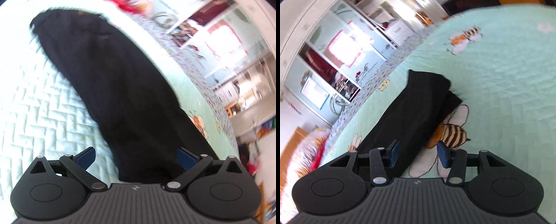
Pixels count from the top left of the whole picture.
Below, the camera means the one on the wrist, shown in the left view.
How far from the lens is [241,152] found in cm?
137.2

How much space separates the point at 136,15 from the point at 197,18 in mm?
1547

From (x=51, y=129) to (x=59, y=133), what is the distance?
0.01m

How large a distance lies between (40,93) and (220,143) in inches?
29.72

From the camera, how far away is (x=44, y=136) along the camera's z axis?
0.397 ft

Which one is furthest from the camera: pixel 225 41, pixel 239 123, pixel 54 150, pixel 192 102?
pixel 239 123

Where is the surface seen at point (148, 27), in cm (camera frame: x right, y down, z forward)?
(9.2, -65.6, 77.9)

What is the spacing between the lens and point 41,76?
146mm

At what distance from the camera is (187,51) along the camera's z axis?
191.0 centimetres

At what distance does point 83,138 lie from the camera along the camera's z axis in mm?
155

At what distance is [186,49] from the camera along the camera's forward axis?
189.9cm

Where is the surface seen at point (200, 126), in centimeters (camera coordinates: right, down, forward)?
(25.6, 3.8, 45.8)

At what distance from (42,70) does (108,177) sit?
18.8cm

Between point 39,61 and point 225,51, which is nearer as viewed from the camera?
point 39,61

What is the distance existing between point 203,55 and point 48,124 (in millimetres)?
2378

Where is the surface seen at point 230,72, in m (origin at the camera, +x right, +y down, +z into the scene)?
(1.719, -0.792, 1.742)

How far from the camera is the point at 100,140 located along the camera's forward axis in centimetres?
17.0

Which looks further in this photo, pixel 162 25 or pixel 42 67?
pixel 162 25

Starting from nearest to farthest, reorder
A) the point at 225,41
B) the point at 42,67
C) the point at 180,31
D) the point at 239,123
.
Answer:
1. the point at 42,67
2. the point at 225,41
3. the point at 180,31
4. the point at 239,123

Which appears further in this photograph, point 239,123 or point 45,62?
point 239,123

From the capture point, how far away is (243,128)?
202.2 centimetres

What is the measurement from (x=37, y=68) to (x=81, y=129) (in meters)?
0.12

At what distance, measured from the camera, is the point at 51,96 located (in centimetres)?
14.7
